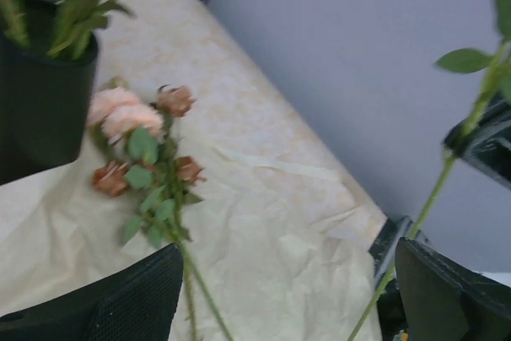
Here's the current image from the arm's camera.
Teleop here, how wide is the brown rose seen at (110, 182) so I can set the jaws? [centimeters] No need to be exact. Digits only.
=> 4
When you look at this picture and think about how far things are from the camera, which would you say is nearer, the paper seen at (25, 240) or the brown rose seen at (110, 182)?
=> paper
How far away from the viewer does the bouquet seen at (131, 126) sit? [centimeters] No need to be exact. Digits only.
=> 47
